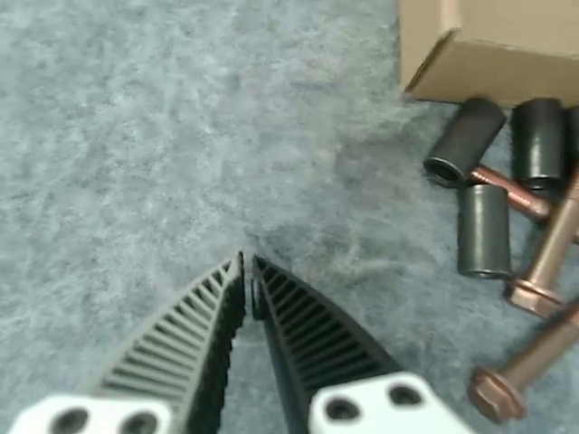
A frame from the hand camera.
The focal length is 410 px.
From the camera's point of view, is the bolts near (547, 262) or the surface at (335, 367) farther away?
The bolts near (547, 262) is further.

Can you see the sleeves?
Yep.

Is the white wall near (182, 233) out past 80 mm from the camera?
I don't see any white wall in this image.

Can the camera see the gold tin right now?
Nope.

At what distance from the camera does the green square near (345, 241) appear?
This image doesn't seem to have a green square in it.

